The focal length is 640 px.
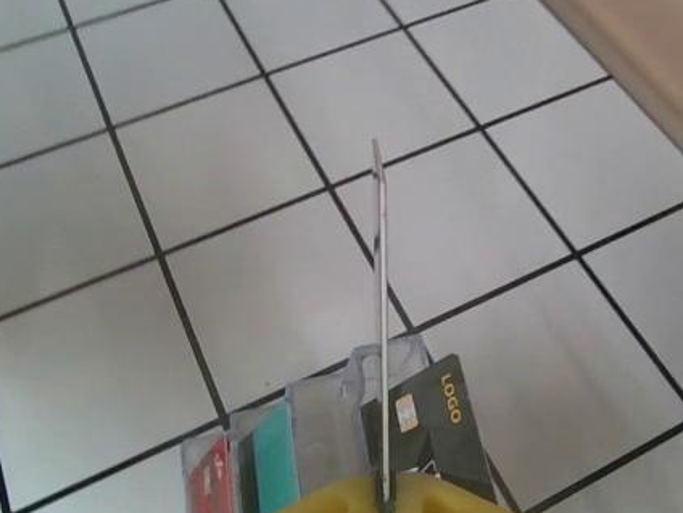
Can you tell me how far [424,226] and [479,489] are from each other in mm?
193

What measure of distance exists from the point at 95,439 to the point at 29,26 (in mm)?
297

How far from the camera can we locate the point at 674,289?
321 mm

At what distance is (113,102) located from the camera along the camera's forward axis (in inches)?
15.90

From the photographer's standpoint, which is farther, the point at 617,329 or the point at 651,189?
the point at 651,189

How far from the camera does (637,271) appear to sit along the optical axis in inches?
12.87

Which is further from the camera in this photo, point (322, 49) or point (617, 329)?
point (322, 49)

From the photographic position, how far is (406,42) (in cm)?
42.3

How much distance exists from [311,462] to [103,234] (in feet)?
0.651

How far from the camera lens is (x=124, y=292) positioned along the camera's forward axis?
1.094 ft

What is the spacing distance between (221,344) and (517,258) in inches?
6.28

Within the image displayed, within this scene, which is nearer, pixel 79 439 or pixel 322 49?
pixel 79 439

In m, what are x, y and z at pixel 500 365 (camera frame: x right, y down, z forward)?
(0.077, 0.053, 0.304)

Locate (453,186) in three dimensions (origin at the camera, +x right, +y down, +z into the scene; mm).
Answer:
(64, -40, 360)

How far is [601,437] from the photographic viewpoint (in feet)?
0.930

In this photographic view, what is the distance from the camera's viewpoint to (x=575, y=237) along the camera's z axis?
1.115 feet

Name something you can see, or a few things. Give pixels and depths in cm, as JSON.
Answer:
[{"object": "black card", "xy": [432, 412], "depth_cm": 19.3}]

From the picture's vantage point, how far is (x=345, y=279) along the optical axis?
1.090 feet
